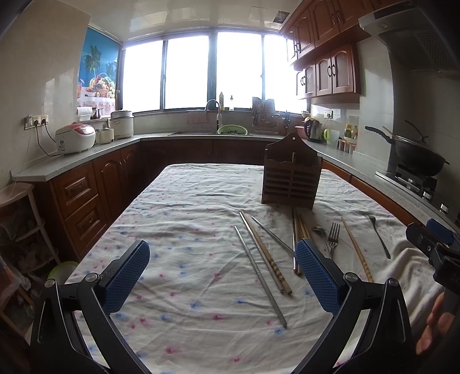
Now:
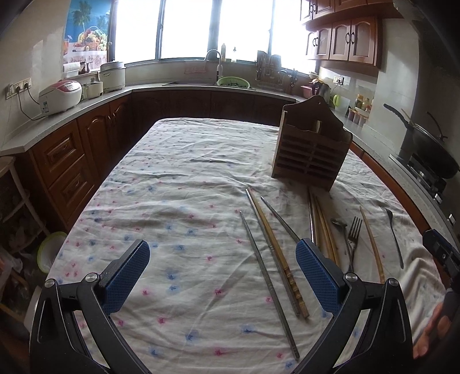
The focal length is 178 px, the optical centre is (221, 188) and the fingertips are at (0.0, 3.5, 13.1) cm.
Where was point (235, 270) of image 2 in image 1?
[230, 261]
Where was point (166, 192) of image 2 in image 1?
[177, 215]
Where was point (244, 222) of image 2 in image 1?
[237, 233]
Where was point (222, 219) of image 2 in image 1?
[220, 231]
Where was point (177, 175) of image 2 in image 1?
[186, 205]
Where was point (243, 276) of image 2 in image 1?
[236, 264]
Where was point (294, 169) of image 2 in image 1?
[279, 195]
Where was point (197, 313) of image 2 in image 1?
[201, 288]
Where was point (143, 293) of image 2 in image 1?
[159, 275]
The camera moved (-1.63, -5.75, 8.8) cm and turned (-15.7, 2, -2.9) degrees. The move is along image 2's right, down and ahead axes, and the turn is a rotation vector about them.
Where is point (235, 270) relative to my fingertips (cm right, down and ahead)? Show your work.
In image 1: (230, 261)
Lens distortion: small
With the camera's turn undone = (230, 261) rotated by (15.7, -2, 2.9) degrees = (221, 209)
Shift in y = 209 - 270 = -61 px
Pixels from centre = 209 - 188 = 21 px
Depth = (focal length · move down - pixels from centre · move ahead) / shift = (178 · (-5.75) - 21 · 8.8) / (-61) = (-1023.5 - 184.8) / (-61) = -1208.3 / (-61) = 19.8 cm
Right of the camera ≈ 1.7 cm
Down from the camera ≈ 9.7 cm
From the fingertips = (right, down, depth) - fingertips = (1.7, 9.7, 19.8) - (0.0, 3.5, 13.1) = (1.7, 6.2, 6.7) cm
Would the fingertips close on that exact spot? no
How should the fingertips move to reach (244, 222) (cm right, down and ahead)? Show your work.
In image 1: (237, 233)
Lens distortion: small
With the camera's turn undone = (237, 233) rotated by (15.7, -2, 2.9) degrees = (229, 184)
Shift in y = 184 - 222 = -38 px
Pixels from centre = 184 - 188 = -4 px
Depth = (focal length · move down - pixels from centre · move ahead) / shift = (178 · (-5.75) - (-4) · 8.8) / (-38) = (-1023.5 - (-35.2)) / (-38) = -988.3 / (-38) = 26.0 cm
Right of the camera = (x - centre x) · depth / focal length = (244 - 221) · 26.0 / 178 = 3.4 cm
Down from the camera = (y - centre y) · depth / focal length = (222 - 188) · 26.0 / 178 = 5.0 cm
From the fingertips = (right, down, depth) - fingertips = (3.4, 5.0, 26.0) - (0.0, 3.5, 13.1) = (3.4, 1.5, 12.9) cm
Would the fingertips close on that exact spot? no
